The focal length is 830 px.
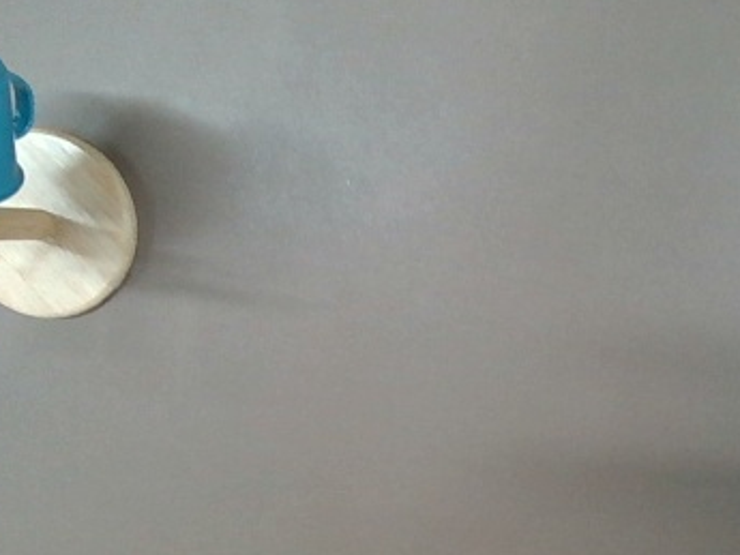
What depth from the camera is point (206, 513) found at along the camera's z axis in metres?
0.620

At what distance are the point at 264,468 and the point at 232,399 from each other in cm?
5.6

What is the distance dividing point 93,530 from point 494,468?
0.309m

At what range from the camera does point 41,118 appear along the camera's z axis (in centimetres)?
62.3

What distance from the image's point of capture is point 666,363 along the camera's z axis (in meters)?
0.561

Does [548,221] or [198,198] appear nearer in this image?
[548,221]

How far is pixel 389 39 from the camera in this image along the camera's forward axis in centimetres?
58.1

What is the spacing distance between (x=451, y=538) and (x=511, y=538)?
44 mm

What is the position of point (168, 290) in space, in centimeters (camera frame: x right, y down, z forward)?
(-14.3, 1.1, 61.5)

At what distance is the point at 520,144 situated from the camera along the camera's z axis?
0.570 m

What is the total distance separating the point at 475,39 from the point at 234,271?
0.752 feet

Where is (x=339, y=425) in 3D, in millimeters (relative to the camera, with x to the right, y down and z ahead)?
(-21, 108, 600)

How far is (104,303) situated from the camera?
0.621m

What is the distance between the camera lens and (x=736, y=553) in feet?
1.830

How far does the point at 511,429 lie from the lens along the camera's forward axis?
22.84 inches

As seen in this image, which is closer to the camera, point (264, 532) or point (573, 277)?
point (573, 277)

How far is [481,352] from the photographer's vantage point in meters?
0.581

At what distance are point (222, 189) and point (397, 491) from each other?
0.248m

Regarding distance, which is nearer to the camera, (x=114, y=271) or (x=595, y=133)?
(x=595, y=133)

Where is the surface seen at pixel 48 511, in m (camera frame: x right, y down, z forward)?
(-0.244, 0.179, 0.640)

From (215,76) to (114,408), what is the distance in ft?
0.818
